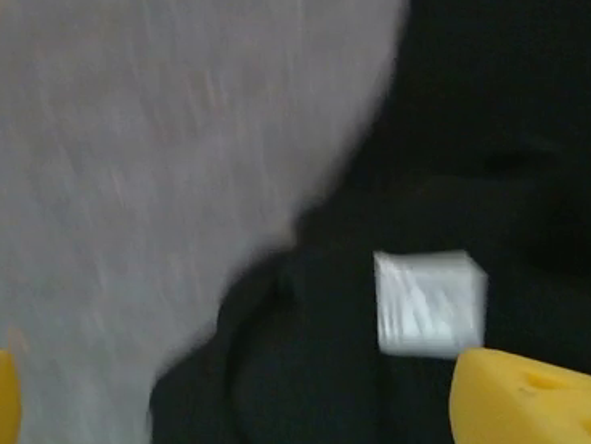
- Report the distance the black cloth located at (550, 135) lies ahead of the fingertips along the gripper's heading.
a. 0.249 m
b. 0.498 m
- a.
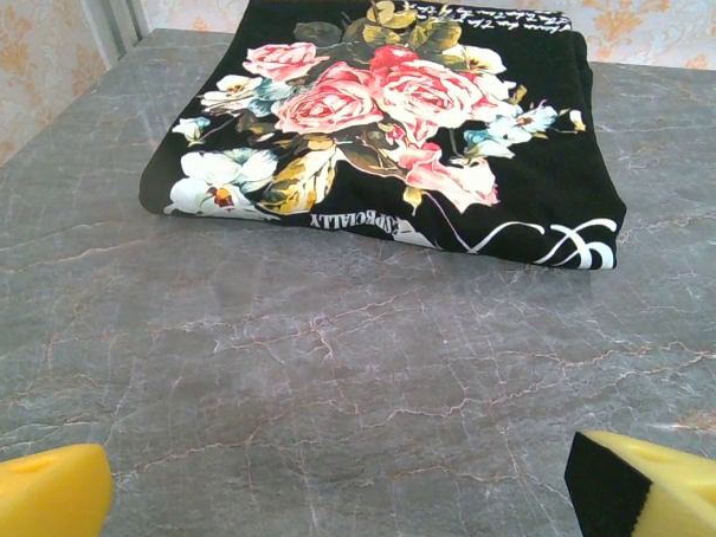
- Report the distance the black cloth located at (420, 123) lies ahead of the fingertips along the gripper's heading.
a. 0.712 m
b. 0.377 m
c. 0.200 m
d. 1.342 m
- c.
